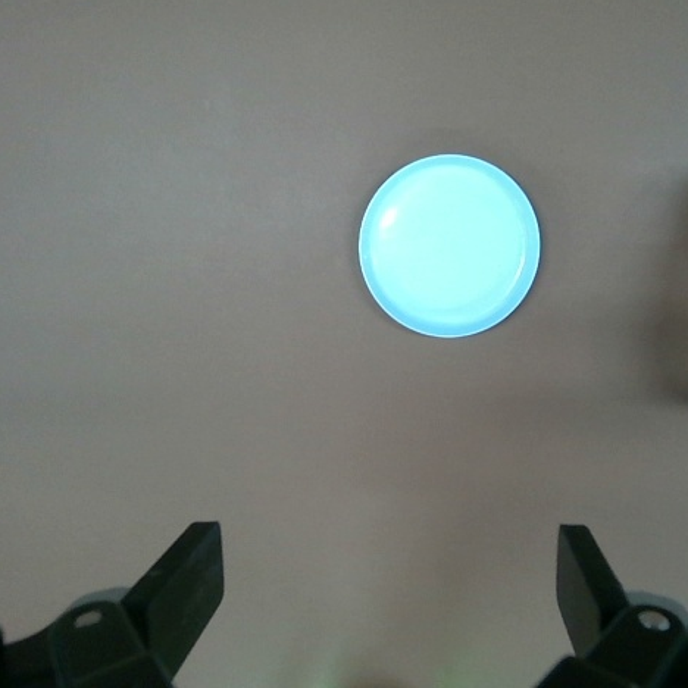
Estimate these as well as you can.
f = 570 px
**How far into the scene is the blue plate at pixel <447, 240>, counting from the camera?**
594 millimeters

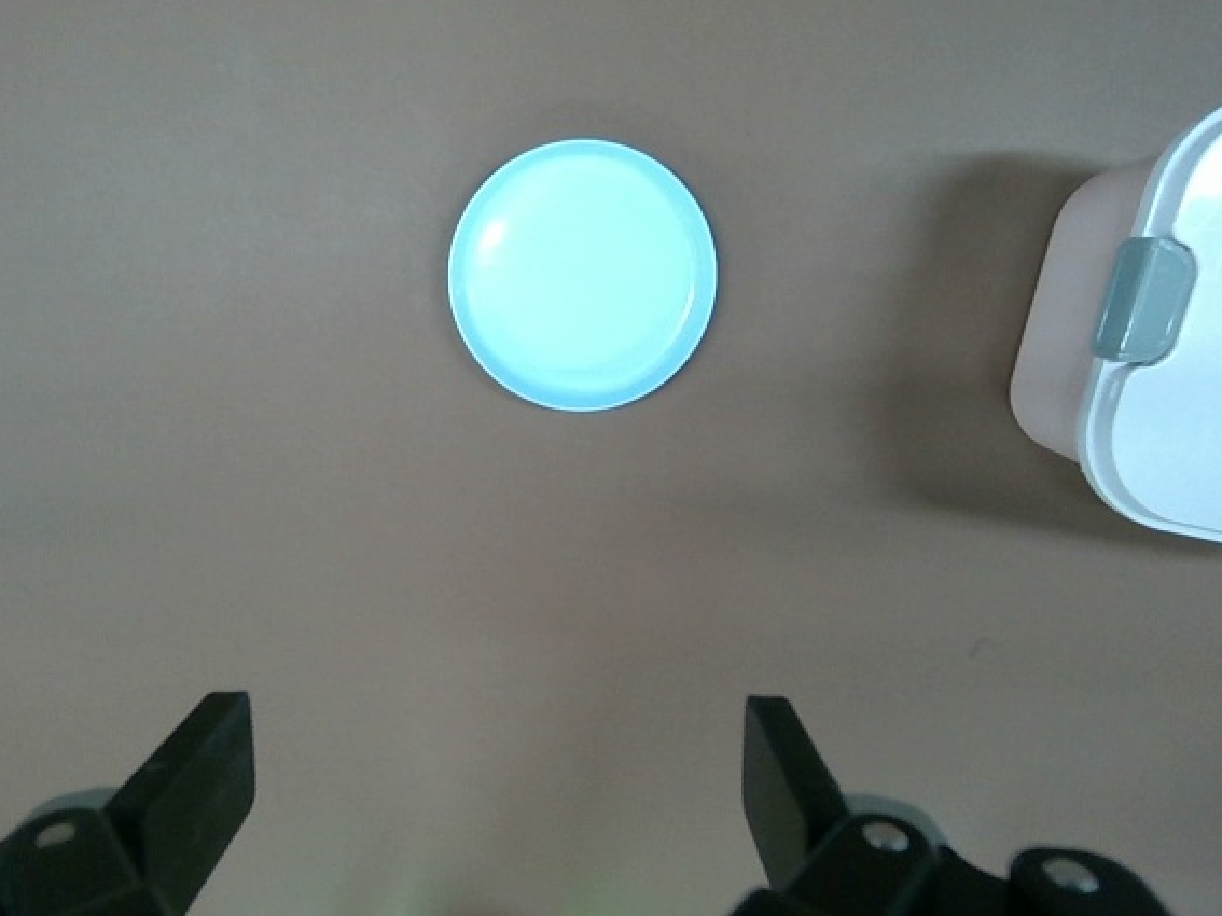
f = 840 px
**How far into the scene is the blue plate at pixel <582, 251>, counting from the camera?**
585 millimeters

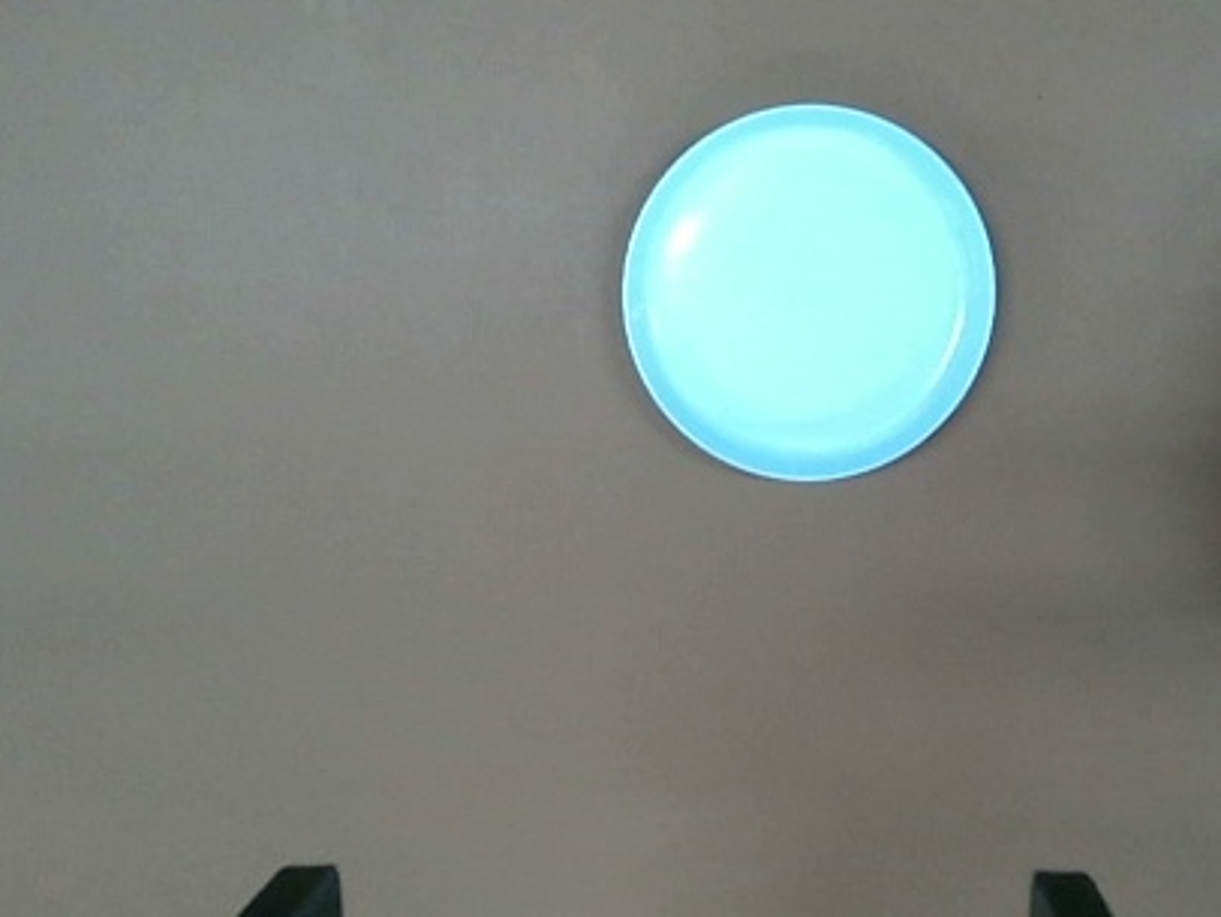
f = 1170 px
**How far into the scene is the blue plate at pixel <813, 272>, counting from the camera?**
590 millimeters

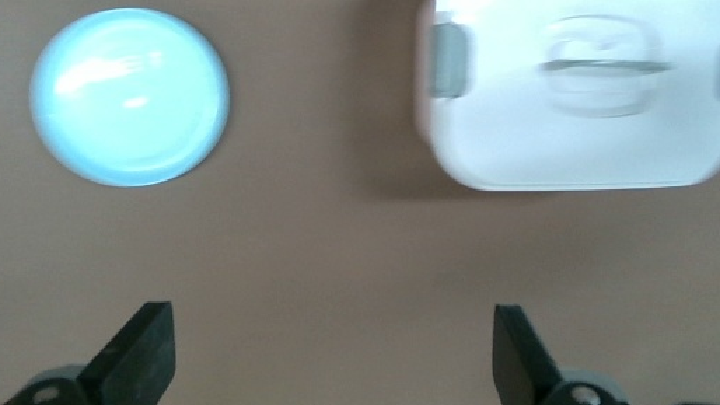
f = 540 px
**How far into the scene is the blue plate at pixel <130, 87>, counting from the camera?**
572 millimeters

